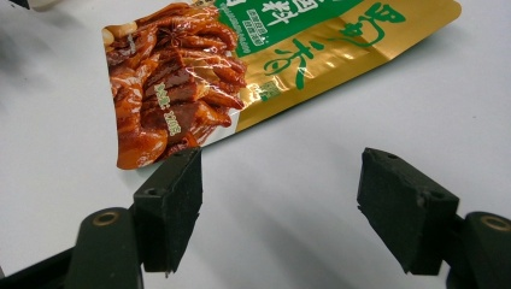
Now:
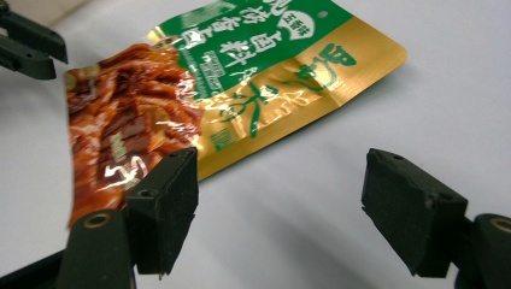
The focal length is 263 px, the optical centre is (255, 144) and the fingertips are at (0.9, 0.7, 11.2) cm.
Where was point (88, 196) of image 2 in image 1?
[134, 141]
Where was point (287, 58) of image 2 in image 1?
[331, 17]
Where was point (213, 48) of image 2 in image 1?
[255, 7]
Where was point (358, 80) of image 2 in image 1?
[408, 35]
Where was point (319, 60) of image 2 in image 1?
[366, 19]
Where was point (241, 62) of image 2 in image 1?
[283, 21]
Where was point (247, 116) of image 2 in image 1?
[293, 69]
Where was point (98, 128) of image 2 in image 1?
[139, 80]
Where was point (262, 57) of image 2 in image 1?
[304, 16]
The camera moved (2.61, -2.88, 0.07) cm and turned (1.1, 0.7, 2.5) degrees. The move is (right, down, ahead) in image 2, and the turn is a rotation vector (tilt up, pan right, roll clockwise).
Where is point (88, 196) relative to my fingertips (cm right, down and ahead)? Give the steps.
Match in image 1: (134, 141)
Lens distortion: small
With the camera's turn undone = (134, 141) rotated by (-1.1, -0.7, -2.5) degrees = (130, 151)
Shift in y = 151 - 196 = -45 px
Pixels from centre = 151 - 144 = 7 px
Depth = (focal length * move down - pixels from centre * move ahead) / shift = (263 * (-2.88) - 7 * 0.07) / (-45) = (-757.44 - 0.49) / (-45) = -757.93 / (-45) = 16.8 cm
Right of the camera = (x - centre x) * depth / focal length = (88 - 255) * 16.8 / 263 = -10.7 cm
Down from the camera = (y - centre y) * depth / focal length = (196 - 144) * 16.8 / 263 = 3.3 cm
From the fingertips = (right, down, depth) - fingertips = (-10.7, 3.3, 16.8) - (0.9, 0.7, 11.2) = (-11.6, 2.6, 5.6) cm
Between the fingers? no
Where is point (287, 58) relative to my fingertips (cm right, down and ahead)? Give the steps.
Match in image 1: (331, 17)
Lens distortion: small
With the camera's turn undone = (331, 17) rotated by (-1.1, -0.7, -2.5) degrees = (321, 21)
Shift in y = 21 - 58 = -37 px
Pixels from centre = 21 - 144 = -123 px
Depth = (focal length * move down - pixels from centre * move ahead) / shift = (263 * (-2.88) - (-123) * 0.07) / (-37) = (-757.44 - (-8.61)) / (-37) = -748.83 / (-37) = 20.2 cm
Right of the camera = (x - centre x) * depth / focal length = (287 - 255) * 20.2 / 263 = 2.5 cm
Down from the camera = (y - centre y) * depth / focal length = (58 - 144) * 20.2 / 263 = -6.6 cm
From the fingertips = (right, down, depth) - fingertips = (2.5, -6.6, 20.2) - (0.9, 0.7, 11.2) = (1.6, -7.3, 9.0) cm
Between the fingers? no
